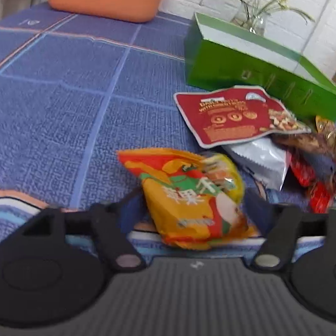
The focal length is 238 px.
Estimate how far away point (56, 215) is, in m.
0.078
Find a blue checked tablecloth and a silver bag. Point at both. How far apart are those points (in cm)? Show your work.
Blue checked tablecloth: at (32, 101), depth ≈ 19.0 cm
Silver bag: at (261, 158), depth ≈ 20.7 cm
Difference in the image plane ≈ 22.7 cm
Depth difference = 20.7 − 19.0 = 1.7 cm
Distance = √(difference in the image plane² + depth difference²) = √(22.7² + 1.7²) = 22.8 cm
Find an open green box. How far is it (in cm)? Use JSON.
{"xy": [255, 72], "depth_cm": 31.0}
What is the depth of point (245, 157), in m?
0.206
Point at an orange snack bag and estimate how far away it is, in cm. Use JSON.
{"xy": [194, 193], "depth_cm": 13.9}
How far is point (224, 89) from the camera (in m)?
0.304
